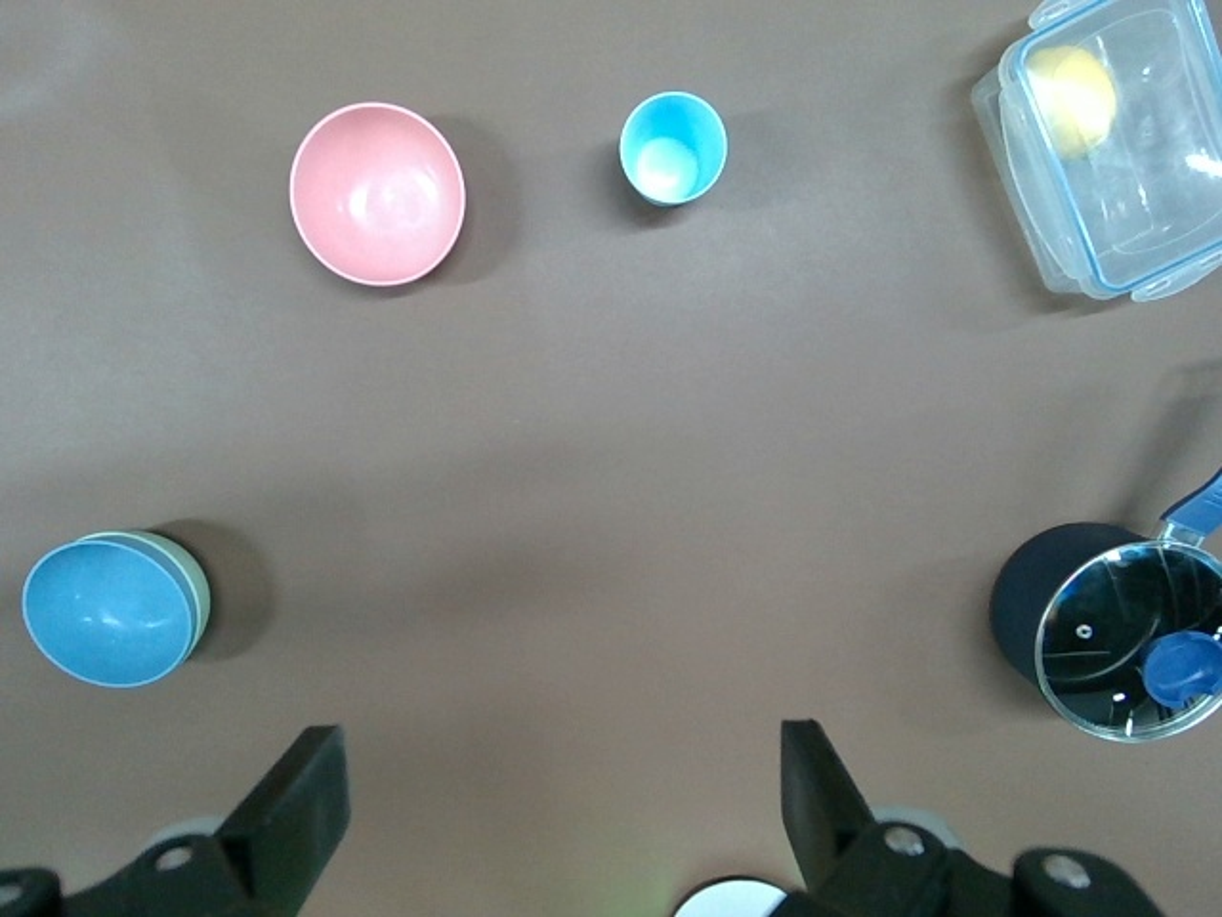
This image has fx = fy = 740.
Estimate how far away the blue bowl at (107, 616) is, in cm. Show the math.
True size ≈ 14.1 cm
Edges: (47, 554), (166, 673)
Size in the image = sqrt((166 - 47)^2 + (673 - 554)^2) = 168 px
Distance from the camera = focal length * true size / size in the image = 740 * 14.1 / 168 = 62.1 cm
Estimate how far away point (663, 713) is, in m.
0.696
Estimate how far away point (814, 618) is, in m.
0.677
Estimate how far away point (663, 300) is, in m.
0.627
